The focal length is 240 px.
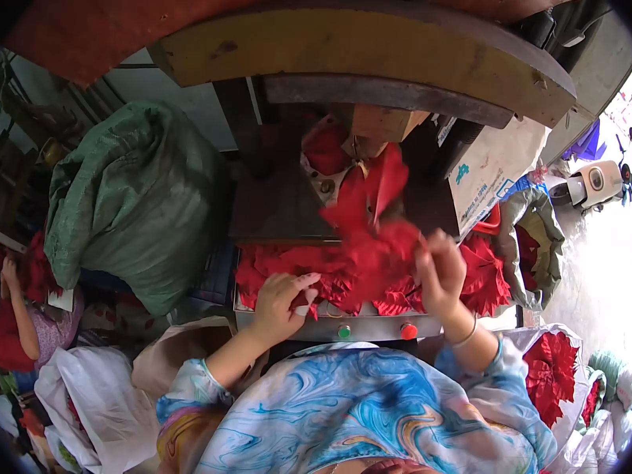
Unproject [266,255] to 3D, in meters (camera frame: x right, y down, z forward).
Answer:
(-0.110, 0.041, 0.532)

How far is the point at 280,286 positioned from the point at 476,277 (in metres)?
0.454

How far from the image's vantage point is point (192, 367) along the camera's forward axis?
1.051 ft

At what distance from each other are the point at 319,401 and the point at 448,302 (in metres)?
0.205

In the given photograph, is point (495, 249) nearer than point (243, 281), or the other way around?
point (243, 281)

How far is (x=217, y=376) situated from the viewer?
319mm

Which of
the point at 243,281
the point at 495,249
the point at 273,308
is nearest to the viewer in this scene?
the point at 273,308

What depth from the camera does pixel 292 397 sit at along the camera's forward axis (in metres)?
0.258

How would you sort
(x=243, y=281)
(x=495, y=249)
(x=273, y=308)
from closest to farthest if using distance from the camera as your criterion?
(x=273, y=308) → (x=243, y=281) → (x=495, y=249)

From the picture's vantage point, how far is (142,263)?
1.330 feet

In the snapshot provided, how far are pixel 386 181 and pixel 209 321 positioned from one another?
53.5cm

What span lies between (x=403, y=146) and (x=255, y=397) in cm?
50.9

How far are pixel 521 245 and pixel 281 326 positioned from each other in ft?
2.886

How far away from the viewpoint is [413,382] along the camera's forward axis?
0.831 ft

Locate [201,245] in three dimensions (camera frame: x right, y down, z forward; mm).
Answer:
(-277, 19, 540)

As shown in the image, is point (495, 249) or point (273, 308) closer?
point (273, 308)

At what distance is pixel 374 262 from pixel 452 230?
0.905 ft

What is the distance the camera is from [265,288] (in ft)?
1.205

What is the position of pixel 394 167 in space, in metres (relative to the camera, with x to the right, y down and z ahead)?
(0.099, -0.088, 0.285)

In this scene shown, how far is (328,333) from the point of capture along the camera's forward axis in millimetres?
534

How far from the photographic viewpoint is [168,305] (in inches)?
22.88

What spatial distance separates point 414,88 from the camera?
0.135m
